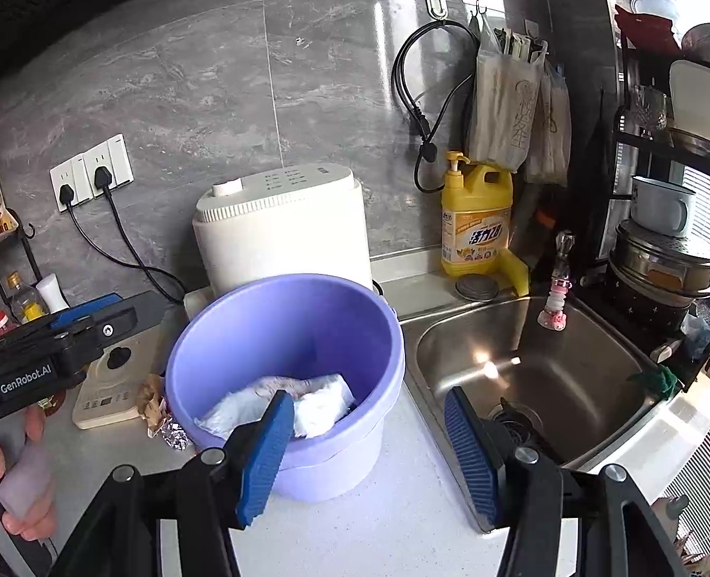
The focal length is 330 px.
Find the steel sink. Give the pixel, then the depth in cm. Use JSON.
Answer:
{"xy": [542, 370], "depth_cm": 60.7}

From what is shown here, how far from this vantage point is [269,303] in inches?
13.79

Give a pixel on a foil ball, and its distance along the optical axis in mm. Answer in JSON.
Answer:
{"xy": [176, 434], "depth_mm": 353}

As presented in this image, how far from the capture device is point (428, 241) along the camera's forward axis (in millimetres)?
689

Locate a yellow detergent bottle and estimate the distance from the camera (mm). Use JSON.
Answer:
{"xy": [476, 217], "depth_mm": 591}

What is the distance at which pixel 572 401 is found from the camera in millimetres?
521

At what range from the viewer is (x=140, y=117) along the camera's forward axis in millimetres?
421

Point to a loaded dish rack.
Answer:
[684, 186]

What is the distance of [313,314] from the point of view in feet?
1.190

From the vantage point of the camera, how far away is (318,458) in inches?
7.50

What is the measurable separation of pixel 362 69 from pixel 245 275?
0.425m

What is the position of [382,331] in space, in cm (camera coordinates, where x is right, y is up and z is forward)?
(2.5, -3.8, 28.4)

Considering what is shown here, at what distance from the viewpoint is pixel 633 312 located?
430 mm

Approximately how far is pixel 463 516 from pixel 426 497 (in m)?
0.048

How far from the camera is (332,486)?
0.275 meters

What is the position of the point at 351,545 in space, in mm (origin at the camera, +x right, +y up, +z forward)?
(-7, -259, 253)

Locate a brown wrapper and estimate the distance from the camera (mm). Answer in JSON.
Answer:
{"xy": [152, 397], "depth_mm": 352}

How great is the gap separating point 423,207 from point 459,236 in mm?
99

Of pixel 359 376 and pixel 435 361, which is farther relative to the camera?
pixel 435 361

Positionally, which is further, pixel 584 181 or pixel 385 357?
pixel 584 181

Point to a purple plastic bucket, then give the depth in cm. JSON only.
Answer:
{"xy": [289, 328], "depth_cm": 37.2}

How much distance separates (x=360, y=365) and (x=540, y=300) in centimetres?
44.7

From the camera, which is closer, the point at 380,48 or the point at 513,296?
the point at 380,48
